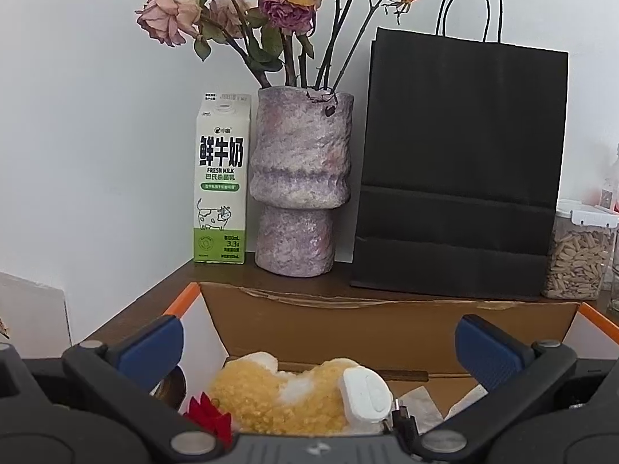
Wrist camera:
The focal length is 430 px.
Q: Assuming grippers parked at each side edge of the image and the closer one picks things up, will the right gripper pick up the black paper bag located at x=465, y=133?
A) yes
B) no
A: A
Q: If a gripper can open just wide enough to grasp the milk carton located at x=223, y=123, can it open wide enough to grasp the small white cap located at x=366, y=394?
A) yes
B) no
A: A
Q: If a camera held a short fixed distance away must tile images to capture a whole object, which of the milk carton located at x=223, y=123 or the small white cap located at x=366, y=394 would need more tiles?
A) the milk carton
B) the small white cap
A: A
